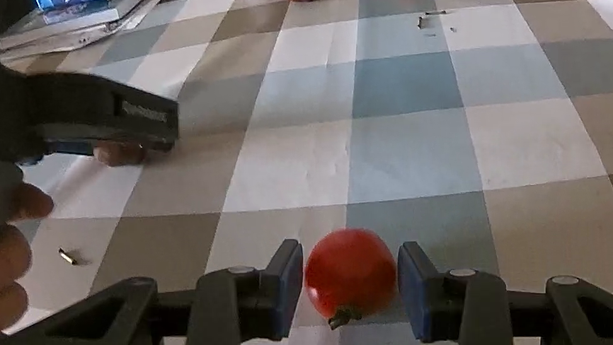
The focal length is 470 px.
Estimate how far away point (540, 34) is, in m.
0.308
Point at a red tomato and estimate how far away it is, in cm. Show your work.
Location: (351, 267)
Edge pixels: (332, 232), (366, 314)
Size in the image = sqrt((366 - 332)^2 + (314 - 232)^2) = 89 px
True size ≈ 3.2 cm
Depth = focal length * true size / size in the image = 470 * 3.2 / 89 = 16.9 cm
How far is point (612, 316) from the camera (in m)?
0.070
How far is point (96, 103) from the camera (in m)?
0.152
